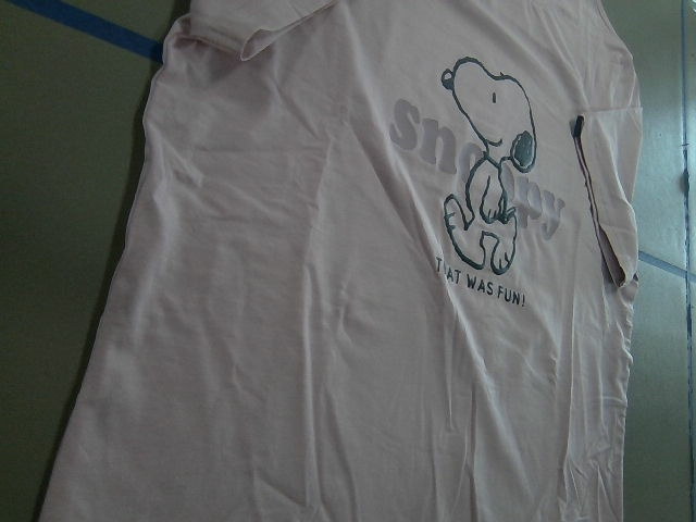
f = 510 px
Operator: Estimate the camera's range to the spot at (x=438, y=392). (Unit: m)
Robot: 0.342
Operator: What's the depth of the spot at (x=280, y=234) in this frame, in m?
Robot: 0.279
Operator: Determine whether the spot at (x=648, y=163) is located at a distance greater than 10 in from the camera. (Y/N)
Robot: Y
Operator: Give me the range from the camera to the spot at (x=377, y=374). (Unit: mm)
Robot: 312
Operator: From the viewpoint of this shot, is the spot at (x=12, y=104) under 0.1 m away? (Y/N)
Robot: N
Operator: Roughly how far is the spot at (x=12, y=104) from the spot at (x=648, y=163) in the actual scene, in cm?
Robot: 61.7
